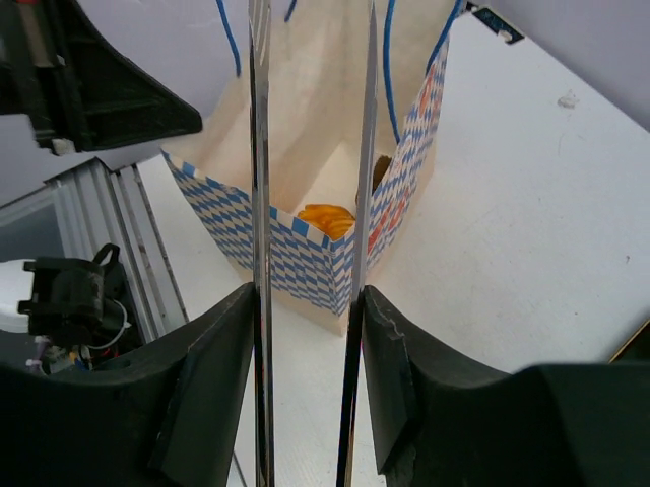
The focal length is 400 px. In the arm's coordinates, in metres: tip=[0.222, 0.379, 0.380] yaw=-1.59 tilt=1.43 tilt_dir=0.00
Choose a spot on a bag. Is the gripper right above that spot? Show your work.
Bag: at (319, 127)
Going straight down, the gripper lands at: (357, 421)
Gap right in the image: about -0.033 m
Gap up in the image: about 0.350 m
Image right, in the arm's axes = (cos(yaw), sin(yaw)) = (cos(-1.59), sin(-1.59)) = (-0.019, -1.000)
Image up, in the arm's axes = (-sin(yaw), cos(yaw)) = (1.000, -0.019)
Move = gap right * image right + gap up * image up = -0.033 * (-0.019, -1.000) + 0.350 * (1.000, -0.019) = (0.351, 0.026) m
Goal = tip + move = (0.222, 0.379) + (0.351, 0.026) = (0.573, 0.405) m
Distance to move = sqrt(0.351^2 + 0.026^2) = 0.352 m
Lined up (within 0.02 m)? 0.352 >= 0.02, so no
